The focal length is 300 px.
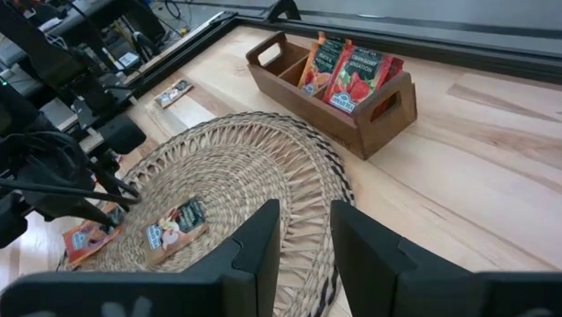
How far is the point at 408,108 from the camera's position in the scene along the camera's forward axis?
30.2 cm

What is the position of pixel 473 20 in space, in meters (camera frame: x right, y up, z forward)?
(1.227, 0.877, 1.893)

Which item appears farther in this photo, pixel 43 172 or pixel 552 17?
pixel 552 17

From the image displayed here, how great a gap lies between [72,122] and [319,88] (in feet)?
1.988

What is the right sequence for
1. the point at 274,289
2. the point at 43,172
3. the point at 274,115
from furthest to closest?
the point at 274,115 → the point at 43,172 → the point at 274,289

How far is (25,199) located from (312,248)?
0.976 feet

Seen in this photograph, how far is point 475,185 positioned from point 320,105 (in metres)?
0.163

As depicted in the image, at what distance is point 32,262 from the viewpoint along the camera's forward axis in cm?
40.8

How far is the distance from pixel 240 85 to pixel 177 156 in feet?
0.563

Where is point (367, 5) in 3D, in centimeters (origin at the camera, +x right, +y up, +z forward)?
(73.8, 130.5, 254.1)

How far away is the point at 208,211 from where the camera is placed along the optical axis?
33.8 cm

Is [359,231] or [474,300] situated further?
[359,231]

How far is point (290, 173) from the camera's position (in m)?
0.330

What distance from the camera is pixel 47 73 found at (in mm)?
518

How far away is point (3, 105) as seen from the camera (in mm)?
264

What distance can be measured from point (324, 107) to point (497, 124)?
16.2 centimetres

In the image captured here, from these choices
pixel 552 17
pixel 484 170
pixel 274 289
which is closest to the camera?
pixel 274 289

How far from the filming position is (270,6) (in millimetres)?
619

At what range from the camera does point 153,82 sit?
2.211 ft

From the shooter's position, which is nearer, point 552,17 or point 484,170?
point 484,170

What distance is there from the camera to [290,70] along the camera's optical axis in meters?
0.405

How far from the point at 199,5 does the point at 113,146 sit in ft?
12.797

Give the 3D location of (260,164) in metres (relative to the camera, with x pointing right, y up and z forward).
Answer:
(-0.024, -0.006, 0.359)
